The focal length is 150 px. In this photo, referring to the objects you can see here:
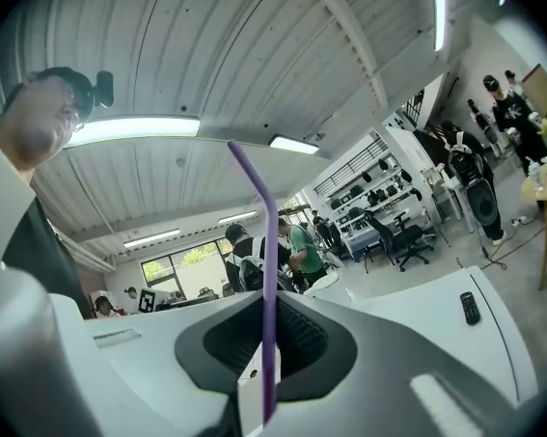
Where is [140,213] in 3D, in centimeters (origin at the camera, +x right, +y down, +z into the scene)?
(-251.0, -10.8, 219.3)

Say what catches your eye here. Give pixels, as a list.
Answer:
- thin purple straw [268,295]

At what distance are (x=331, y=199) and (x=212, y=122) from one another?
3.339 m

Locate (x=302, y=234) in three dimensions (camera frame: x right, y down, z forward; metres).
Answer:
(0.342, 0.193, 1.696)

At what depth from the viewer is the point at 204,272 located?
4.391m

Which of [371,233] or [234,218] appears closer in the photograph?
[371,233]

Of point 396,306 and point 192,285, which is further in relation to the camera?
point 192,285

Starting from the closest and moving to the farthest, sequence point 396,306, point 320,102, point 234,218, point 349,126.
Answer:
point 396,306 → point 320,102 → point 349,126 → point 234,218

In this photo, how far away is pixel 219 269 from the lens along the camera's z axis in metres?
4.658

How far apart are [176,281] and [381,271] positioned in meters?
5.392

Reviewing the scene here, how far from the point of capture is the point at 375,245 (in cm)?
261.4

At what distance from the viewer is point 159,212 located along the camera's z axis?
2512mm

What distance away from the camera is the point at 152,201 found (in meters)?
2.132

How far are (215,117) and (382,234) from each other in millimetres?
2892

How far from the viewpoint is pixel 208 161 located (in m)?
2.084

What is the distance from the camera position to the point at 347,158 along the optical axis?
26.172 feet

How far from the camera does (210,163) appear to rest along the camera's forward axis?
7.031 ft

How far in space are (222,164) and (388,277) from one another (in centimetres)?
327.8
